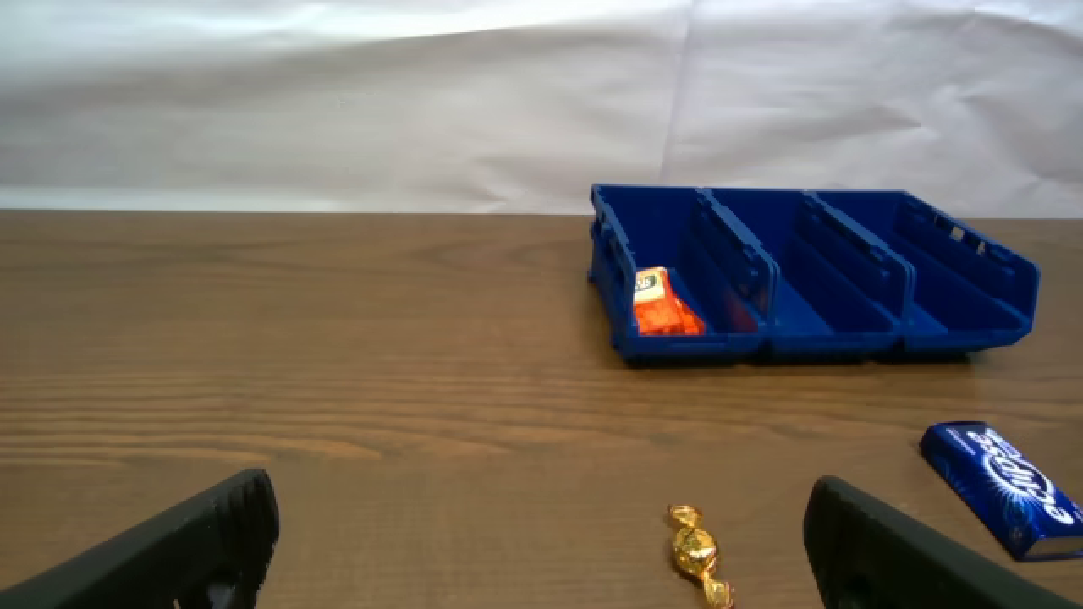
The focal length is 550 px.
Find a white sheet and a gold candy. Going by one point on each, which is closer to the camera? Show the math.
White sheet: pixel (190, 104), depth ≈ 51.6 cm
Gold candy: pixel (694, 542), depth ≈ 26.3 cm
Depths: 26.3 < 51.6
Closer to the camera: gold candy
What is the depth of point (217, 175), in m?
0.550
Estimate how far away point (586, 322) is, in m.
0.435
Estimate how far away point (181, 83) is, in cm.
50.7
